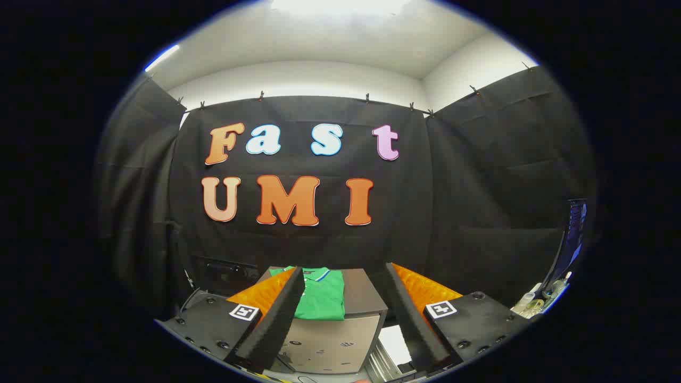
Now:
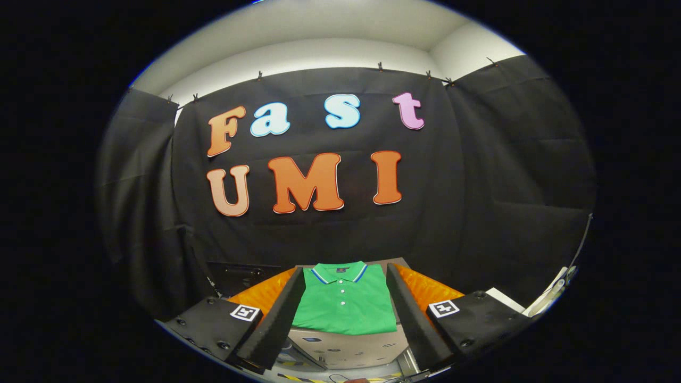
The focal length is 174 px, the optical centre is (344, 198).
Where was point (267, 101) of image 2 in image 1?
[264, 122]
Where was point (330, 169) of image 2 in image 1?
[309, 191]
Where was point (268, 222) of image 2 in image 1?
[251, 230]
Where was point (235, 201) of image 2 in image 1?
[224, 208]
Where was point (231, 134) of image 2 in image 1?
[228, 147]
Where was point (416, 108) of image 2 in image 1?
[393, 140]
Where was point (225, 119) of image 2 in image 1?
[225, 133]
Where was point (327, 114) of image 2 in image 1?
[313, 141]
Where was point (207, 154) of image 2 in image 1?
[205, 162]
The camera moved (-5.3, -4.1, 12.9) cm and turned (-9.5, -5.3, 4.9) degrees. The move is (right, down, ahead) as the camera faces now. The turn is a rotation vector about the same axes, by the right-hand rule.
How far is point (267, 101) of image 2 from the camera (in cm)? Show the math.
In image 1: (264, 122)
Lens distortion: too large to triangulate
Depth by eye ≈ 87.0 cm
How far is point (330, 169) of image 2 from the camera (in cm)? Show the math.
In image 1: (309, 191)
Lens distortion: small
With the camera's turn undone = (309, 191) rotated by (9.5, 5.3, -4.9) degrees = (323, 164)
Disparity in x = 323 − 330 = -7 px, too small to triangulate
Depth by eye ≈ 90.7 cm
